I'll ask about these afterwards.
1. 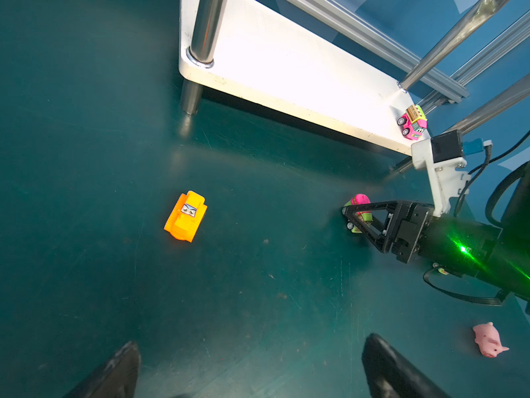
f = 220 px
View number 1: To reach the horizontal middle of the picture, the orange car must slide right.
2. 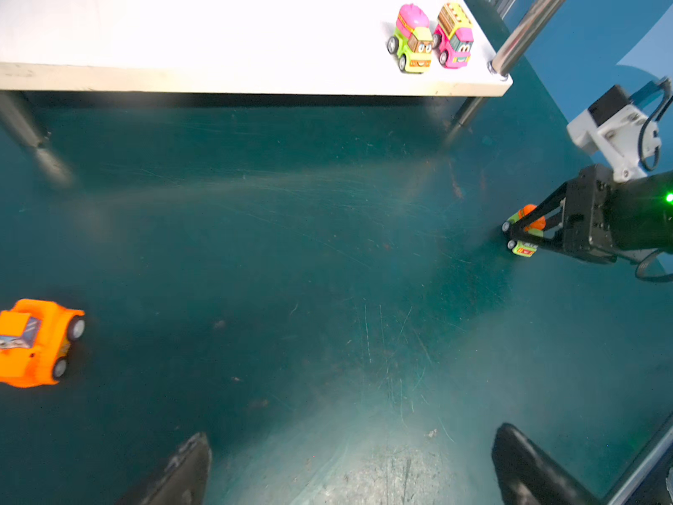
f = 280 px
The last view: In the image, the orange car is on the left.
